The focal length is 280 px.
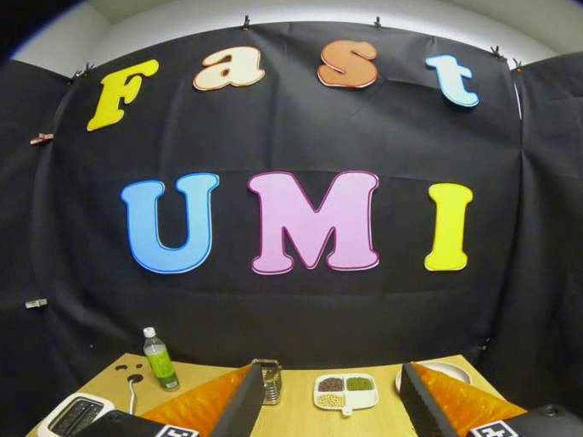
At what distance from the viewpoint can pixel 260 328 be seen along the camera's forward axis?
759 millimetres

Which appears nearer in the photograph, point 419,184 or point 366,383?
point 366,383

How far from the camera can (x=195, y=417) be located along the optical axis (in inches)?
3.11

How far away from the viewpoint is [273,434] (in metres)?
0.408

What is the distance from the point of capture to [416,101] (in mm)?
765

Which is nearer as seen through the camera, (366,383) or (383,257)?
(366,383)

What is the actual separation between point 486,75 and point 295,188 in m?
0.936

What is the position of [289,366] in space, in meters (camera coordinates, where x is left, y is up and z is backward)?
(0.021, -0.521, -0.747)

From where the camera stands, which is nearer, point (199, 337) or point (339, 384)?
point (339, 384)

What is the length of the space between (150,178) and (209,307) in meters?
0.490

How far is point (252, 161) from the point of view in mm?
772

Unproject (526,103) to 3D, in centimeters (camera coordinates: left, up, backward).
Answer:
(-88.0, 59.8, -71.7)

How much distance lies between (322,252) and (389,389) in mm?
467

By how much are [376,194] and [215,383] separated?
719 millimetres

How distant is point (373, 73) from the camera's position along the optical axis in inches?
30.51

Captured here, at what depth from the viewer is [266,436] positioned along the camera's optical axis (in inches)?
15.86

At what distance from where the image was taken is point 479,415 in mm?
59

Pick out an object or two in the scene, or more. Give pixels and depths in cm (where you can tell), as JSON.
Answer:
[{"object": "bottle", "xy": [159, 360], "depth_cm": 56.9}, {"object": "toaster", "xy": [75, 418]}]
